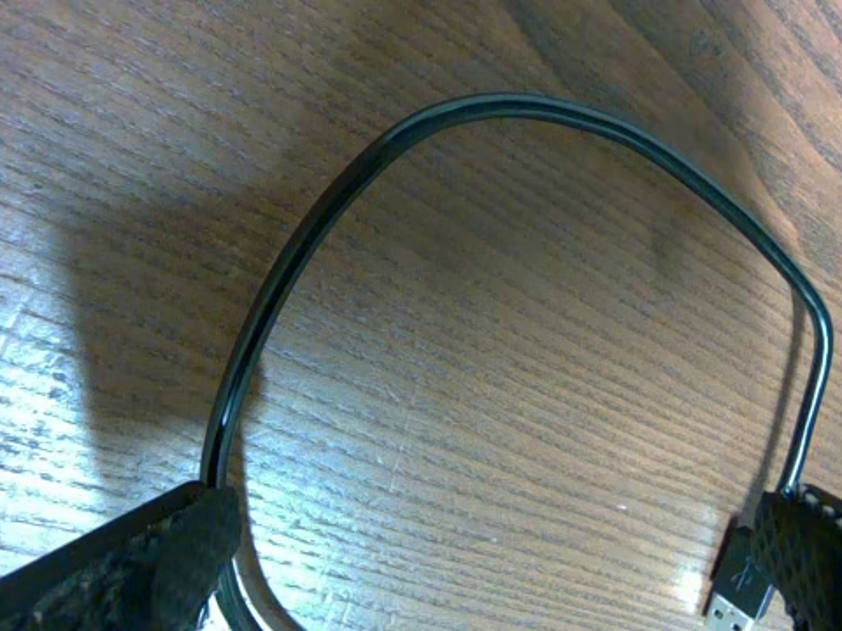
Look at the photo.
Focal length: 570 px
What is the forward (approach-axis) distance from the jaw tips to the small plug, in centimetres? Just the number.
4.2
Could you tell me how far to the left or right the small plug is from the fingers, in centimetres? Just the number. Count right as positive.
7.0
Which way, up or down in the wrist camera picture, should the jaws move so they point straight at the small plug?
down
